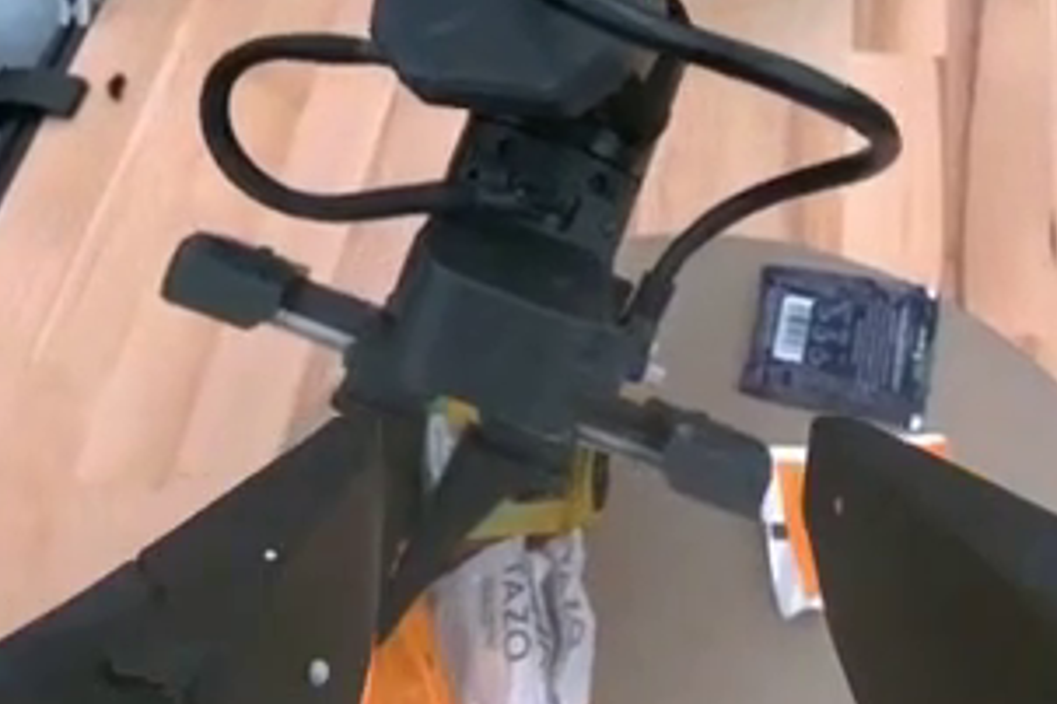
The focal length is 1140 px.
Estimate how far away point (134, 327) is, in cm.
54.3
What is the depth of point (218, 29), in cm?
64.7
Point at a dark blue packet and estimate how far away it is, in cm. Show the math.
Pixel: (841, 327)
Edges: (756, 325), (931, 363)
Size in pixels = √((931 − 756)² + (363 − 325)²) = 179 px
True size ≈ 7.3 cm
Distance from the camera = focal length × true size ÷ size in pixels = 1140 × 7.3 ÷ 179 = 46.5 cm
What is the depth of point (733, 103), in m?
0.57
